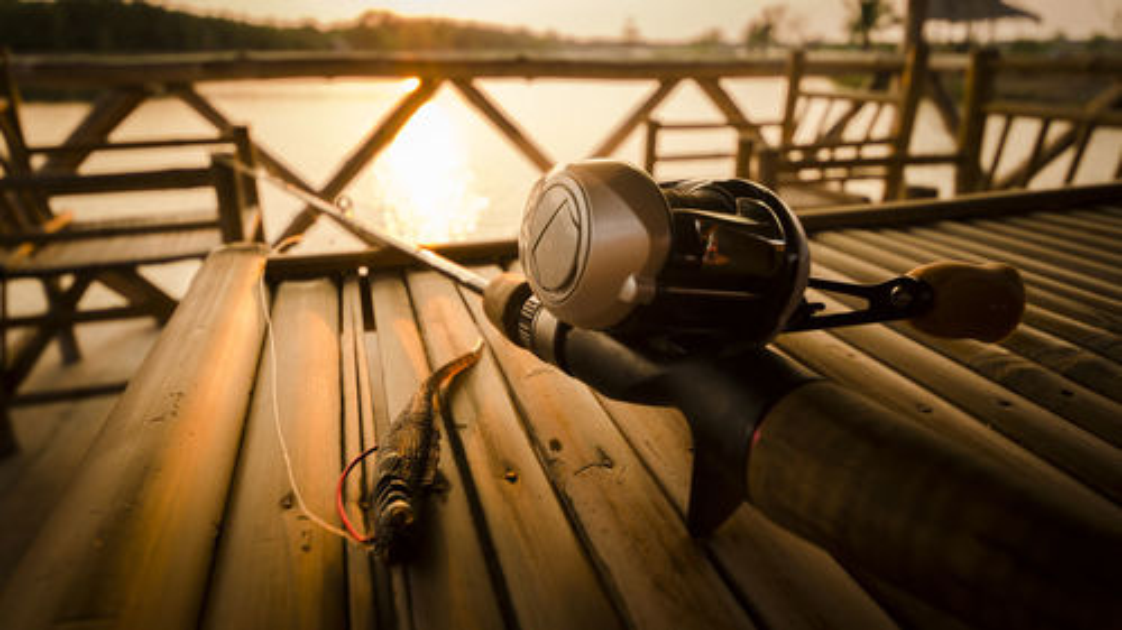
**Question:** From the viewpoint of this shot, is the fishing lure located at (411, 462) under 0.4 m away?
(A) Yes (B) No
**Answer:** (A) Yes

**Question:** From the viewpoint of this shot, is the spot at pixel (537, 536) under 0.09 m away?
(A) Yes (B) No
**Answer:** (B) No

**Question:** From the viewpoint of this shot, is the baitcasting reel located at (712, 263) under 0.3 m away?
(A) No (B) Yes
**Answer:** (B) Yes

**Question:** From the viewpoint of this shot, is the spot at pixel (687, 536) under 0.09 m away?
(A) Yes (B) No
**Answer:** (B) No

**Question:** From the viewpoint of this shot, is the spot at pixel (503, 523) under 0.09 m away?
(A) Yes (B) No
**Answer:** (B) No

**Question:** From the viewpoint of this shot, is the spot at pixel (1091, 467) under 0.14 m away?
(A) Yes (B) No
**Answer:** (B) No

